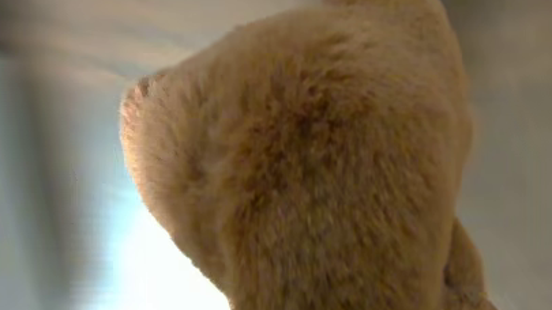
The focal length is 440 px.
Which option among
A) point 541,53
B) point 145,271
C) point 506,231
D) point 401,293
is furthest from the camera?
point 145,271

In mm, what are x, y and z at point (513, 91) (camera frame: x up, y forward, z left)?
(39, 254, -145)

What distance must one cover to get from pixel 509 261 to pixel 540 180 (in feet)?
0.191

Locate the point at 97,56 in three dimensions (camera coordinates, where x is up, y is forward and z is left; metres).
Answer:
(0.059, 0.277, 0.106)

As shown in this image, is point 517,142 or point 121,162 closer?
point 517,142

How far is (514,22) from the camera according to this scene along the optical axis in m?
0.245

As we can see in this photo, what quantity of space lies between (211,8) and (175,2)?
2.2 centimetres

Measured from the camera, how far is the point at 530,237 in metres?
0.272

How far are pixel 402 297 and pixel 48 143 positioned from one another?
0.278 metres

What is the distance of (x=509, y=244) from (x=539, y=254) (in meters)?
0.022

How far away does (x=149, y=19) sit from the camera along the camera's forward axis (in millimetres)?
268

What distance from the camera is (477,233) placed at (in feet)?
0.902

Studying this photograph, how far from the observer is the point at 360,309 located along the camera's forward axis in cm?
6.1

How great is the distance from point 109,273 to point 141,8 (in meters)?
0.172

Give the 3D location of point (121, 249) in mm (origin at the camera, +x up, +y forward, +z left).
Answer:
(-62, 303, 99)

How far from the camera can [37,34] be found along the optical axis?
0.910 ft

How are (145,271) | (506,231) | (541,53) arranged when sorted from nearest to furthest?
(541,53), (506,231), (145,271)

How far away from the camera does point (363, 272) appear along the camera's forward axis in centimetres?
6.3

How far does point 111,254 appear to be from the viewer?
0.999 feet

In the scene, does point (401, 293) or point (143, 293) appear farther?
point (143, 293)

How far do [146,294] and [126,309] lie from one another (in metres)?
0.018

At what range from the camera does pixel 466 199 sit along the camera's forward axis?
0.889 feet
